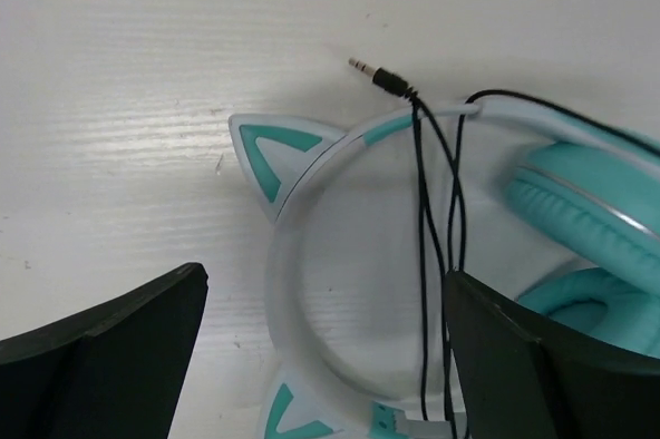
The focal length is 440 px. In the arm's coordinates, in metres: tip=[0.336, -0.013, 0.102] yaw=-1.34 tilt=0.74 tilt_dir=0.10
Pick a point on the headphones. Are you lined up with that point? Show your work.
Headphones: at (287, 257)
Where the gripper would land, going straight down: (309, 236)
Error right in the picture ≈ -0.012 m
Error up in the picture ≈ -0.012 m
Picture right, in the arm's axes = (cos(yaw), sin(yaw)) = (cos(-1.34), sin(-1.34)) = (0.229, -0.973)
Picture up, in the arm's axes = (-sin(yaw), cos(yaw)) = (0.973, 0.229)
Move = error right × picture right + error up × picture up = -0.012 × (0.229, -0.973) + (-0.012) × (0.973, 0.229) = (-0.014, 0.009) m
Goal = tip + move = (0.336, -0.013) + (-0.014, 0.009) = (0.322, -0.004) m
Distance to move = √((-0.014)² + 0.009²) = 0.017 m
Lined up (within 0.02 m)? 0.017 < 0.02, so yes
